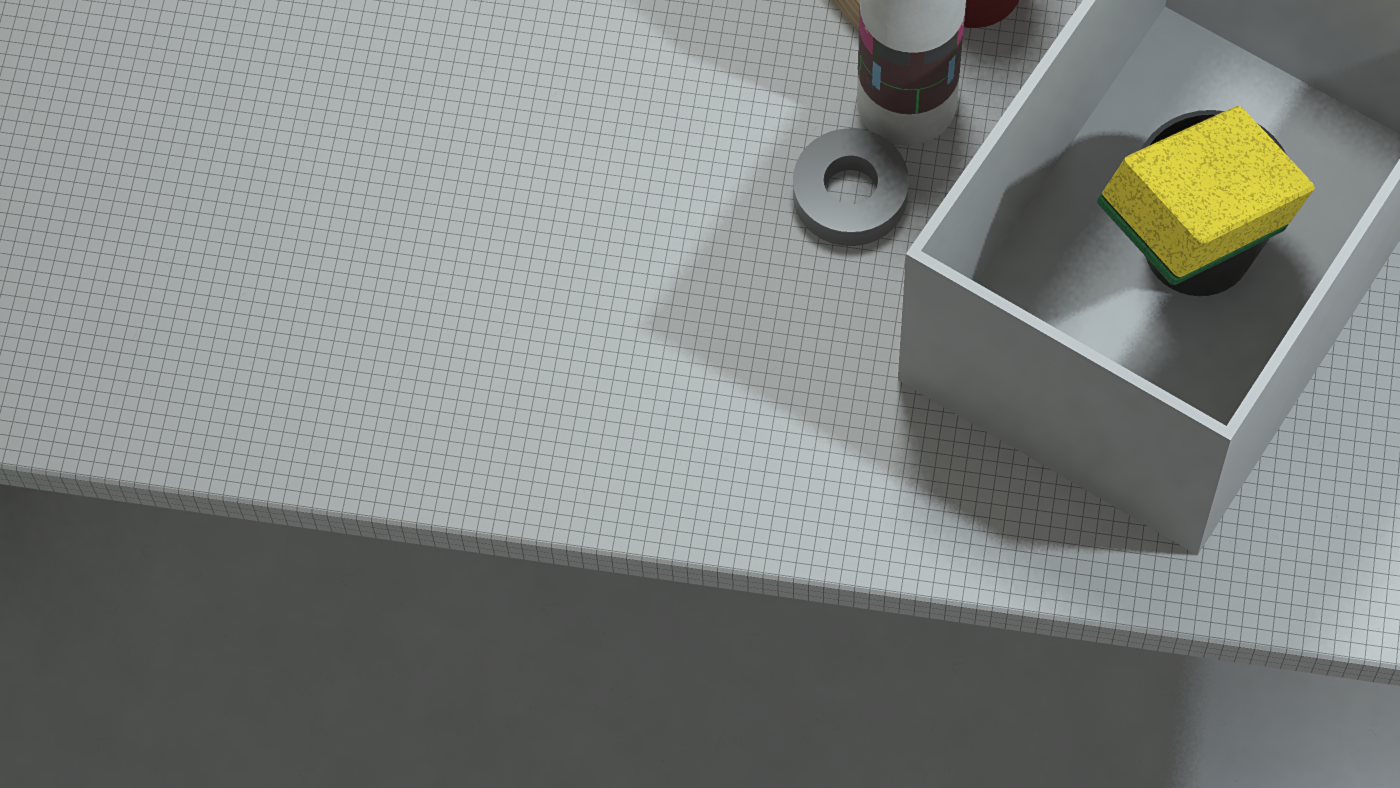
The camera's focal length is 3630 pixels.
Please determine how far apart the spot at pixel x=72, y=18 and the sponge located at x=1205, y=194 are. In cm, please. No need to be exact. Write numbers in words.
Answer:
Seventy-one centimetres.
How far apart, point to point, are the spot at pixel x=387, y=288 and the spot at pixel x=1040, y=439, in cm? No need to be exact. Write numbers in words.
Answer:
Thirty-nine centimetres.
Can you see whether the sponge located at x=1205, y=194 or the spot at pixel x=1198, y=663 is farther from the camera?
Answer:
The spot at pixel x=1198, y=663.
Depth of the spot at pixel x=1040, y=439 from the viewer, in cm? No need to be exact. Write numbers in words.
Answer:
Two hundred five centimetres.
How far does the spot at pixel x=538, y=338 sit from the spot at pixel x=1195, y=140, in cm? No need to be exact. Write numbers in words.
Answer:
Forty centimetres.
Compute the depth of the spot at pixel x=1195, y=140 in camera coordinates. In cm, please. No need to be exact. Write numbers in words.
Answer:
Two hundred centimetres.
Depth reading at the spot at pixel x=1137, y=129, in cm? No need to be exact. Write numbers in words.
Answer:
Two hundred sixteen centimetres.
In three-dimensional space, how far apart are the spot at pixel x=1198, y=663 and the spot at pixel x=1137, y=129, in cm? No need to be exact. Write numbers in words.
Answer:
Sixty-three centimetres.
